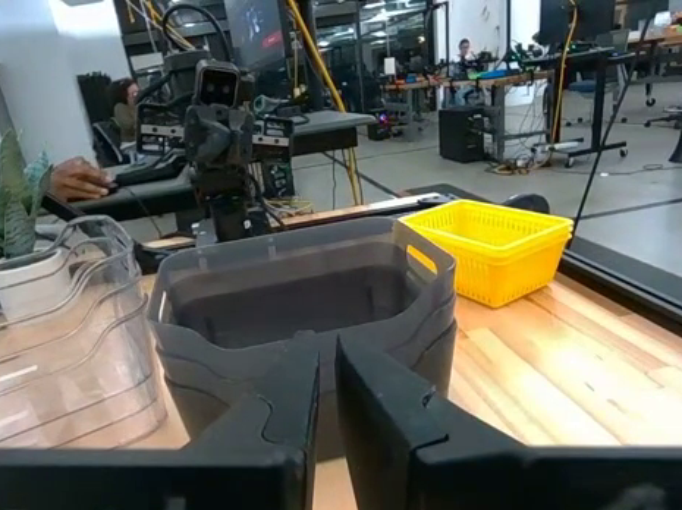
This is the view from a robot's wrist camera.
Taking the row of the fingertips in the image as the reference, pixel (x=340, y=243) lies above it.
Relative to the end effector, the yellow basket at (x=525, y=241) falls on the right.
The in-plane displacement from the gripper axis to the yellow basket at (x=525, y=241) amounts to 22 centimeters right and 8 centimeters down.
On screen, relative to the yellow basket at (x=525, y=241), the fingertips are lower.
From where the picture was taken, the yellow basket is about 45 centimeters away.
